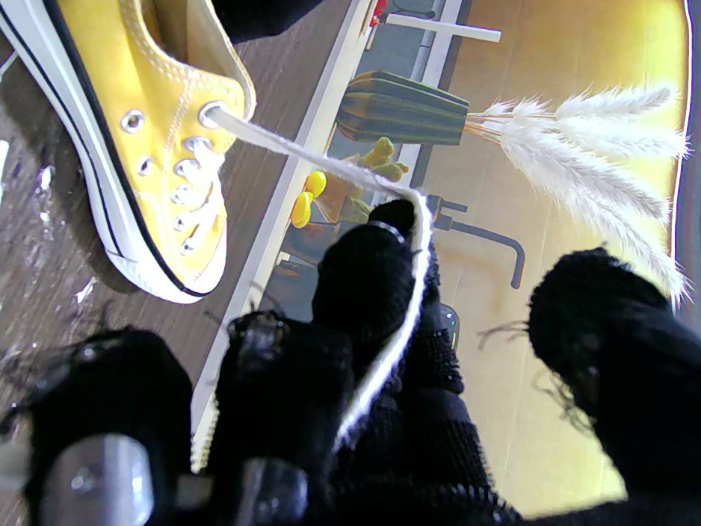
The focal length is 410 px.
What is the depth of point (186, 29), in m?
0.156
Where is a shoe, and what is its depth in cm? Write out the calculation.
Location: (156, 138)
Opposite edges: (77, 149), (243, 66)
Size in pixels = √((243 - 77)² + (149 - 66)²) = 186 px
Physical size ≈ 7.8 cm
Distance from the camera = focal length × physical size / size in pixels = 410 × 7.8 / 186 = 17.2 cm
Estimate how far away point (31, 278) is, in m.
0.186
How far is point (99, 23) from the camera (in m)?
0.123
